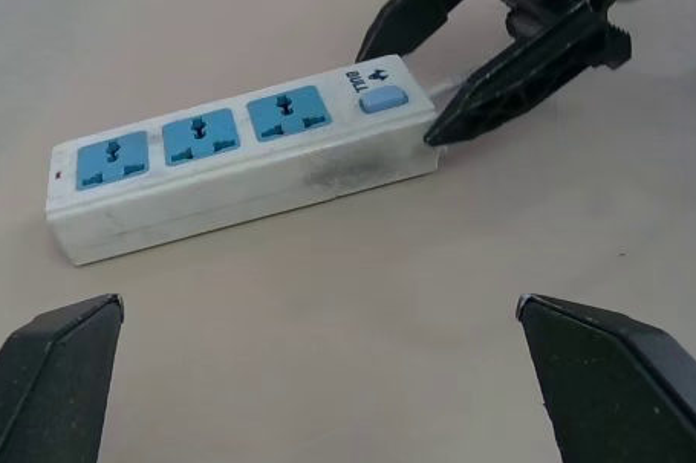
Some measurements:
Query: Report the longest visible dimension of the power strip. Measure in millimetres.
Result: 170 millimeters.
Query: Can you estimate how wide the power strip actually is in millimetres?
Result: 59 millimeters.
